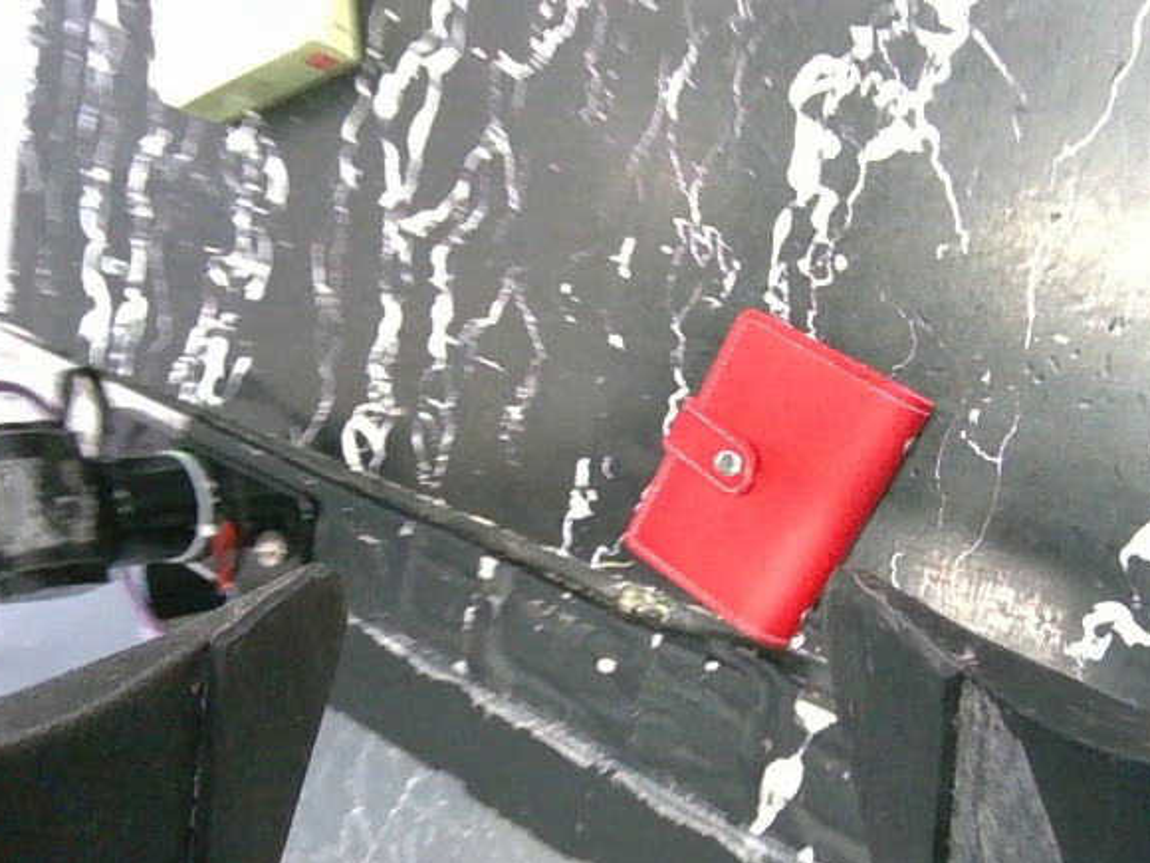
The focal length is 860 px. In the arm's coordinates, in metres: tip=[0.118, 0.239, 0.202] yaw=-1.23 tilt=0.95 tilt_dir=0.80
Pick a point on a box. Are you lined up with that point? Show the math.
Box: at (246, 54)
Going straight down, the gripper lands at: (868, 509)
Gap right in the picture ≈ -0.295 m
Gap up in the picture ≈ 0.215 m
Picture right, in the arm's axes = (cos(yaw), sin(yaw)) = (cos(-1.23), sin(-1.23)) = (0.334, -0.942)
Picture up, in the arm's axes = (-sin(yaw), cos(yaw)) = (0.942, 0.334)
Move = gap right · picture right + gap up · picture up = -0.295 · (0.334, -0.942) + 0.215 · (0.942, 0.334) = (0.104, 0.350) m
Target = tip + move = (0.118, 0.239) + (0.104, 0.350) = (0.222, 0.589) m
Length of the move = √(0.104² + 0.350²) = 0.365 m
Lined up (within 0.02 m)? 0.365 ≥ 0.02, so no
